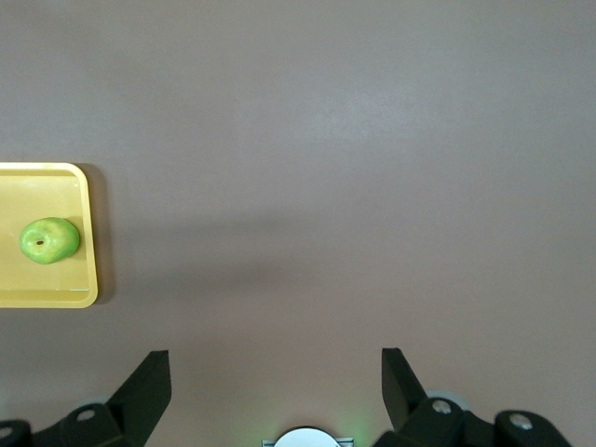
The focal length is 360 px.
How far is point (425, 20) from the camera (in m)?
0.58
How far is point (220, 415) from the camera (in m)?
0.72
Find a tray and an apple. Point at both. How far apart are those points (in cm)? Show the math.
Tray: pixel (35, 190), depth ≈ 64.1 cm
Apple: pixel (50, 239), depth ≈ 59.1 cm
Offset across the image ≈ 10.6 cm
Depth offset = 64.1 - 59.1 = 5.0 cm
Straight-line distance = √(offset across the image² + depth offset²) = √(10.6² + 5.0²) = 11.7 cm
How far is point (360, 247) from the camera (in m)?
0.66
